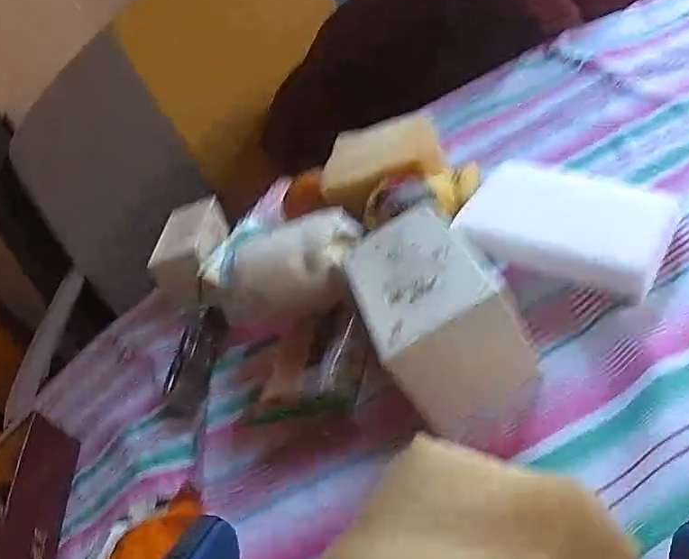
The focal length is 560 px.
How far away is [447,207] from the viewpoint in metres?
0.283

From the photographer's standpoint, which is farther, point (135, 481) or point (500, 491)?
point (135, 481)

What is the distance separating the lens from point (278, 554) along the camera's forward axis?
0.730 feet

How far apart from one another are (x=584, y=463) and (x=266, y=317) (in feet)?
0.592

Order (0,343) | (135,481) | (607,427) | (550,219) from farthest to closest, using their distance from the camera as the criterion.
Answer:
1. (0,343)
2. (135,481)
3. (550,219)
4. (607,427)

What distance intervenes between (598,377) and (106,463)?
0.355 metres

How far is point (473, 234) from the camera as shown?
0.251 m

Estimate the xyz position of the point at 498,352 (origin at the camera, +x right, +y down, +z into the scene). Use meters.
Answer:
(0.058, 0.027, 0.203)

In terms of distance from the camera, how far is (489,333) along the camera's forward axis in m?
0.199

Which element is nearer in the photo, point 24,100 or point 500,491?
point 500,491

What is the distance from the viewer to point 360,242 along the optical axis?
28.0cm

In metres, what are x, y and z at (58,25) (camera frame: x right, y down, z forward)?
(-0.723, -0.632, 1.126)

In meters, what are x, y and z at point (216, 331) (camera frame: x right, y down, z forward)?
(-0.093, 0.035, 0.394)

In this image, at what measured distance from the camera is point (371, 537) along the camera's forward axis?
0.144m

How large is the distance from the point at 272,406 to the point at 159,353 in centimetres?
20.9

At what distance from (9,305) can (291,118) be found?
3.797ft

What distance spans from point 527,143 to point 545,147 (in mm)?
18

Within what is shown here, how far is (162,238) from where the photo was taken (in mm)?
507

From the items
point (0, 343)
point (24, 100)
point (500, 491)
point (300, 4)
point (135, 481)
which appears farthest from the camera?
point (0, 343)

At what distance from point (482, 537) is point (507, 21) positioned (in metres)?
0.567

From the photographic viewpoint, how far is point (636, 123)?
31.4cm

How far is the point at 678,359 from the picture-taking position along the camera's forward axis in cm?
17.8
